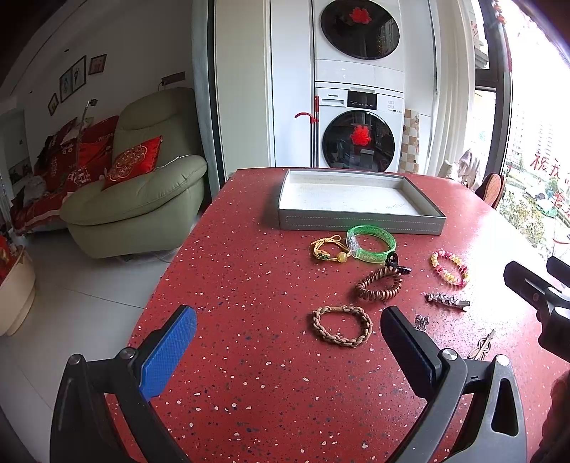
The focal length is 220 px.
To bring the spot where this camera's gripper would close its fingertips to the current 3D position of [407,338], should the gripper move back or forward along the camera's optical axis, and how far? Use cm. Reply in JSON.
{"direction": "back", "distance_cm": 5.3}

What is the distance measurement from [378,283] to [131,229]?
113.4cm

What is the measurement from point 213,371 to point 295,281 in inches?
5.50

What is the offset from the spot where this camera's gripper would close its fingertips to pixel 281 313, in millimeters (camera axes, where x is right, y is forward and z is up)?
(-6, 91, -38)

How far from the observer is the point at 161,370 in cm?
6.6

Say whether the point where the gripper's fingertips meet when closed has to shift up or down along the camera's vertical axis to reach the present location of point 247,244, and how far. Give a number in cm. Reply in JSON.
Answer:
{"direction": "up", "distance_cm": 3.3}

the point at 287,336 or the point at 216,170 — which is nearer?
the point at 287,336

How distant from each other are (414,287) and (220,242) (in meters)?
0.286

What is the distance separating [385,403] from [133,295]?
1.205 metres

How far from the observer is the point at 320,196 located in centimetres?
44.4

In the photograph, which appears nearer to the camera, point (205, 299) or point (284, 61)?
point (205, 299)

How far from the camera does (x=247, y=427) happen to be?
0.412 feet

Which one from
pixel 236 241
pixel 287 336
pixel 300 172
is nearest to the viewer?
pixel 287 336

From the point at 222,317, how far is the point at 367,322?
15.1 cm

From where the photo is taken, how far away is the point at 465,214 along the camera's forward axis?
39.2 centimetres

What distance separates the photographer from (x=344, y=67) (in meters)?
0.982

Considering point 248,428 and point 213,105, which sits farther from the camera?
point 213,105

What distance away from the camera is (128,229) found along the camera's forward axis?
91.2cm

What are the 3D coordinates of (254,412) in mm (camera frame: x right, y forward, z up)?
(-27, 137, -136)

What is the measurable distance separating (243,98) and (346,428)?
1.203m

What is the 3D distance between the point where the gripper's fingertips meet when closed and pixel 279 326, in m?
0.092

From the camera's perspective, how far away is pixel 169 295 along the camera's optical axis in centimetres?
24.2

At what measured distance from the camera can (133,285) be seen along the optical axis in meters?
0.978

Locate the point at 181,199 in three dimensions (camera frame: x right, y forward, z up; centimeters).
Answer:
(-48.9, 92.0, 20.1)

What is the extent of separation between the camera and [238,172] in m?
0.614

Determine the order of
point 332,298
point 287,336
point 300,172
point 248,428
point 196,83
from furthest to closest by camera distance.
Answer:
point 196,83 → point 300,172 → point 332,298 → point 287,336 → point 248,428

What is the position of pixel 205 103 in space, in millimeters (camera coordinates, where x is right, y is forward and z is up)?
(-436, 931, 738)
